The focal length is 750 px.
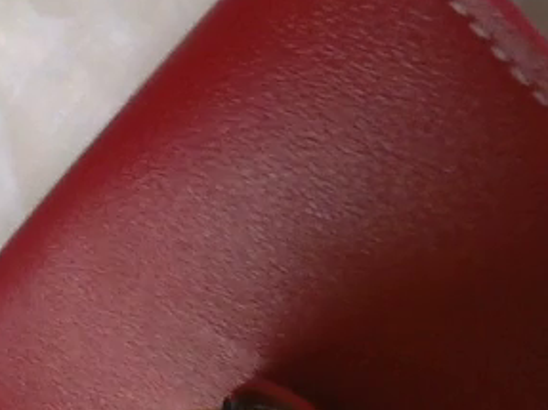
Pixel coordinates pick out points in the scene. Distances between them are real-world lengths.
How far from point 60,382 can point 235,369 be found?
31mm

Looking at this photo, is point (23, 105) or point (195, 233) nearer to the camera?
point (195, 233)

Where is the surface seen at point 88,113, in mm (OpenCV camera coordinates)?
(-30, -15, 121)

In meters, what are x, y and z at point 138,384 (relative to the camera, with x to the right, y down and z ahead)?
(-0.019, 0.025, 0.106)

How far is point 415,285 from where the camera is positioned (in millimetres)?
85

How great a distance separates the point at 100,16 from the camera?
0.115 metres

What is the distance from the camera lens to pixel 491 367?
0.083 metres

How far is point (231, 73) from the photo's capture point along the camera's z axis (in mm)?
88

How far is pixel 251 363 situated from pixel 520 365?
1.28 inches

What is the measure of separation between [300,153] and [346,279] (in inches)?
0.61

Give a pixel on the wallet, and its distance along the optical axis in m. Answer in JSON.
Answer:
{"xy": [382, 235], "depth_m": 0.085}

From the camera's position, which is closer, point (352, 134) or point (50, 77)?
point (352, 134)

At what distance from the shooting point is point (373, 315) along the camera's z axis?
0.088 m

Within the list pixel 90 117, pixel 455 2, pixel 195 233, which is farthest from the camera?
pixel 90 117

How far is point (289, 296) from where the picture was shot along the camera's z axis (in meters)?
0.092

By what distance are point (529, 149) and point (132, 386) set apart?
0.063 m

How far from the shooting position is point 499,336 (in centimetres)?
8.2

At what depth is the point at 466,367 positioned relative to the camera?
0.278ft
